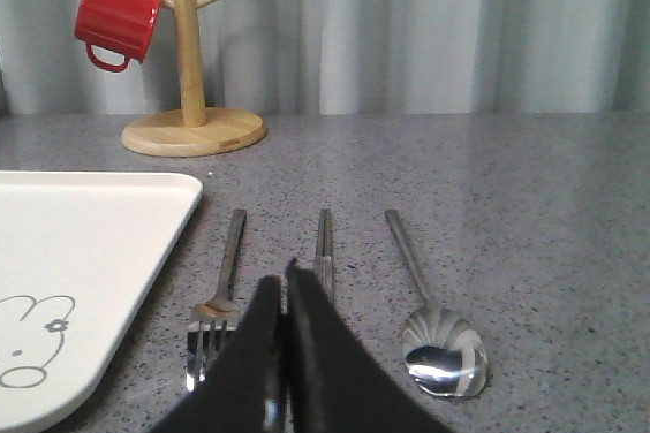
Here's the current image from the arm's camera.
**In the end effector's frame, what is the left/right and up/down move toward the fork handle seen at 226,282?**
Left 34 millimetres, then down 108 millimetres.

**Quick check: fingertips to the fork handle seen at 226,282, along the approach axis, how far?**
181 millimetres.

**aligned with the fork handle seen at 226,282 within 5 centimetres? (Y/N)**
N.

